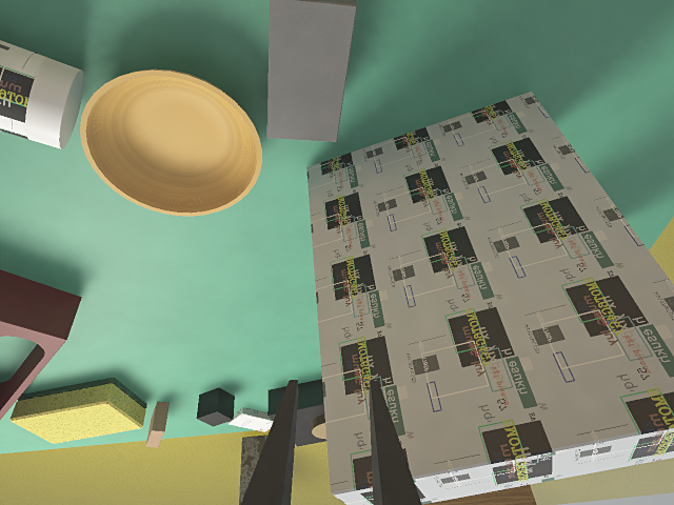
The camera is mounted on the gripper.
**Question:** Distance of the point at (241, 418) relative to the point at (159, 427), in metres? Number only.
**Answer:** 0.098

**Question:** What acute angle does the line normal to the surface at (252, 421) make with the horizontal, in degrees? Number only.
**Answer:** 88

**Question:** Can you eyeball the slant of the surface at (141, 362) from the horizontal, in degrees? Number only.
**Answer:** 0

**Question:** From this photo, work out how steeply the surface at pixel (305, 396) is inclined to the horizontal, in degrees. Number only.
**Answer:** 90

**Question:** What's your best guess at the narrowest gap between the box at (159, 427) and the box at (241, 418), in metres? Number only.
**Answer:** 0.077

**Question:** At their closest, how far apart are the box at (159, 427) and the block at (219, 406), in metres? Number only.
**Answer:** 0.040

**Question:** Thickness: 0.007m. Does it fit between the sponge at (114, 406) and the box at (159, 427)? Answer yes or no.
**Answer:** Yes.

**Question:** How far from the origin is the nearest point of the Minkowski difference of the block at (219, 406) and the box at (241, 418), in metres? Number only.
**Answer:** 0.030

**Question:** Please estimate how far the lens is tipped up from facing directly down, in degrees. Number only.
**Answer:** 48

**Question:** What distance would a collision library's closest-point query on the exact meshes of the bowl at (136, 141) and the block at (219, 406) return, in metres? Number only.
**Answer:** 0.292

